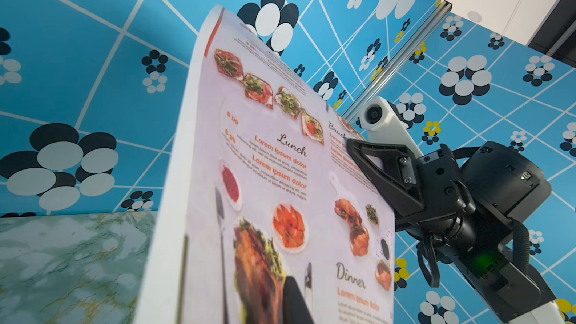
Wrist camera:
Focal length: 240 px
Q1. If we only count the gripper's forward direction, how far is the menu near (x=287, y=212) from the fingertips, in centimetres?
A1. About 4.3 centimetres, forward only.

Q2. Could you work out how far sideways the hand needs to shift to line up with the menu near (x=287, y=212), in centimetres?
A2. It comes to 1.3 centimetres right.

